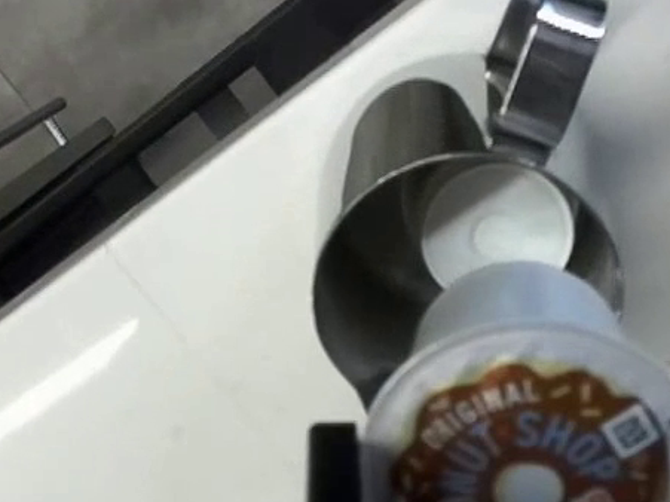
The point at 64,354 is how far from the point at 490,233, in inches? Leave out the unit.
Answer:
5.9
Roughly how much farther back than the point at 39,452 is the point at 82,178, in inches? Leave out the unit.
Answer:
4.4
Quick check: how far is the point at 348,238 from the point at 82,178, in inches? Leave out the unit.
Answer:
10.0
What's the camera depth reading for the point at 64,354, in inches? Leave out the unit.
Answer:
13.4
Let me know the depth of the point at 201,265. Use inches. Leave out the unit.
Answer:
12.8
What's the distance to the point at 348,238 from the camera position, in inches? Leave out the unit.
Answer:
9.3
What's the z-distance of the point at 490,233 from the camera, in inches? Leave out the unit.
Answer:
10.4
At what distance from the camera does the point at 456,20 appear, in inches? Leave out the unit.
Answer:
11.7
